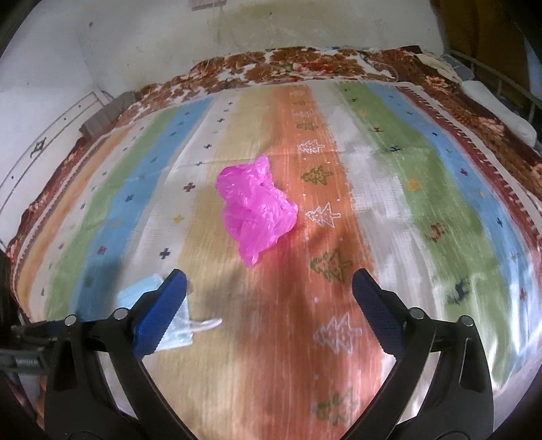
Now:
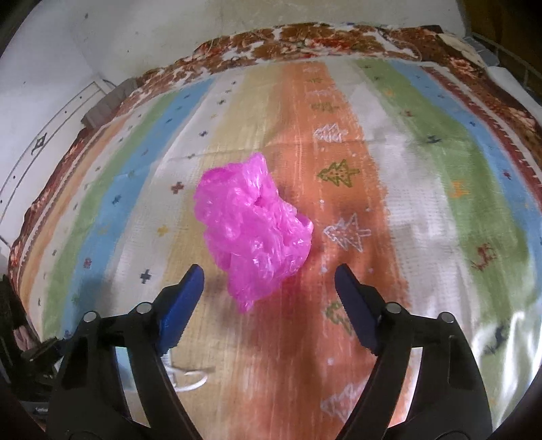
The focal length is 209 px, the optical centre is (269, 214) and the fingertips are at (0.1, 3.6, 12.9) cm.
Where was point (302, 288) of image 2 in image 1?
[292, 249]
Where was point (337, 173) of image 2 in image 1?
[316, 175]
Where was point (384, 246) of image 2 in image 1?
[351, 223]
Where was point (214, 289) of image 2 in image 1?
[225, 256]
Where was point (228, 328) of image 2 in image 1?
[237, 283]
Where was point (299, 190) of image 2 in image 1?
[287, 187]
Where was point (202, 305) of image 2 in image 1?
[215, 268]
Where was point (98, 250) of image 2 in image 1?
[113, 239]
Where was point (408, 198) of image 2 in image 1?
[369, 191]
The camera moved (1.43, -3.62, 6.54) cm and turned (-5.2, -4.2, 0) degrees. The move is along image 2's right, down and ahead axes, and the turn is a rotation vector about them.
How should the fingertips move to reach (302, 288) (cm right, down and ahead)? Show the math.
Same point in image 1: (292, 249)
Lens distortion: small
Corrected for the turn = (292, 249) rotated by (5.2, 4.2, 0) degrees = (307, 230)
Disparity in y = 230 − 288 = -58 px
Pixels from centre = 230 − 214 = 16 px
Depth = (focal length × move down − pixels from centre × move ahead) / disparity = (209 × (-3.62) − 16 × 6.54) / (-58) = (-756.58 − 104.64) / (-58) = -861.22 / (-58) = 14.8 cm
Right of the camera ≈ 2.5 cm
Down from the camera ≈ 5.6 cm
Offset = (right, down, depth) − fingertips = (2.5, 5.6, 14.8) − (0.1, 3.6, 12.9) = (2.4, 2.0, 1.9) cm
Is that point where the fingertips would close? no
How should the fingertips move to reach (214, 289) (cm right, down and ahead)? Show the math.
Same point in image 1: (225, 256)
Lens distortion: small
Corrected for the turn = (225, 256) rotated by (5.2, 4.2, 0) degrees = (241, 236)
Disparity in y = 236 − 289 = -53 px
Pixels from centre = 236 − 214 = 22 px
Depth = (focal length × move down − pixels from centre × move ahead) / disparity = (209 × (-3.62) − 22 × 6.54) / (-53) = (-756.58 − 143.88) / (-53) = -900.46 / (-53) = 17.0 cm
Right of the camera ≈ -4.8 cm
Down from the camera ≈ 6.6 cm
Offset = (right, down, depth) − fingertips = (-4.8, 6.6, 17.0) − (0.1, 3.6, 12.9) = (-4.9, 3.0, 4.1) cm
Is that point where the fingertips would close? no
